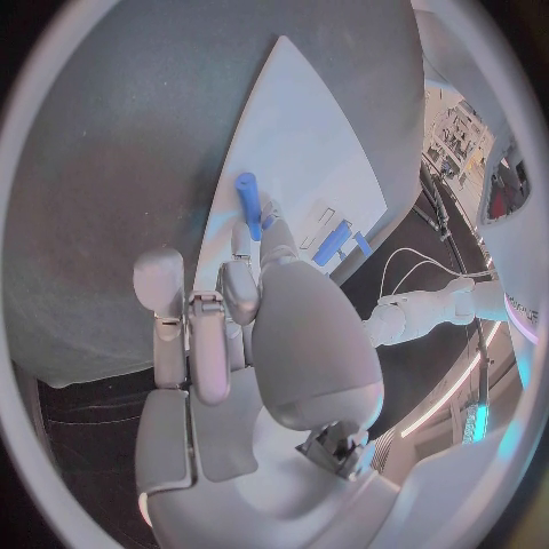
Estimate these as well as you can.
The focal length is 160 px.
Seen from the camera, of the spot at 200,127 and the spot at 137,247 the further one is the spot at 137,247.
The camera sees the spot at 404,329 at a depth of 307 mm.
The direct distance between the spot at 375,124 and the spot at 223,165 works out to 163 mm.
